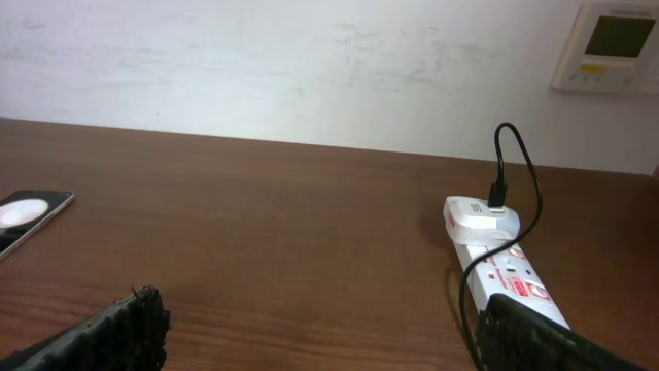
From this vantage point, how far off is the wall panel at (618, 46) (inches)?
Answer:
19.4 inches
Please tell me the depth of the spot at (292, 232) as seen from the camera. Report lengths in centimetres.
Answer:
39.5 centimetres
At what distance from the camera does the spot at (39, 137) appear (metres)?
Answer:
0.581 metres
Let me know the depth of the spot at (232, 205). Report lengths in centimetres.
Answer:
43.7 centimetres
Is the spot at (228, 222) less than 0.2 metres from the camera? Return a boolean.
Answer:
False
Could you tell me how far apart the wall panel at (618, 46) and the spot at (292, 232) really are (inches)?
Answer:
21.7 inches
